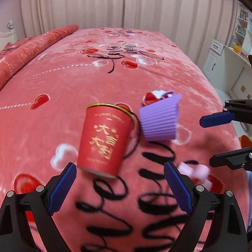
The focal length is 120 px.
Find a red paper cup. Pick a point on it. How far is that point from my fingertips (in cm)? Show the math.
Where the fingertips would meet: at (119, 164), depth ~ 13.1 cm
Red paper cup: at (104, 140), depth ~ 12.9 cm
Ahead = object depth - fingertip depth = 12.9 - 13.1 = -0.2 cm
Right of the fingertips ~ -1.6 cm
Down from the fingertips ~ -2.7 cm
Distance = sqrt(ahead**2 + right**2 + down**2) = sqrt((-0.2)**2 + (-1.6)**2 + (-2.7)**2) = 3.1 cm
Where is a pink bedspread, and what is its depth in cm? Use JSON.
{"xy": [62, 81], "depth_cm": 29.6}
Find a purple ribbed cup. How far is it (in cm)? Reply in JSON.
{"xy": [159, 119], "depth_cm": 15.4}
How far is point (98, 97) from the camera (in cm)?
25.0
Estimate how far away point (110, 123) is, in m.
0.14
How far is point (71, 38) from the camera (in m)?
0.68
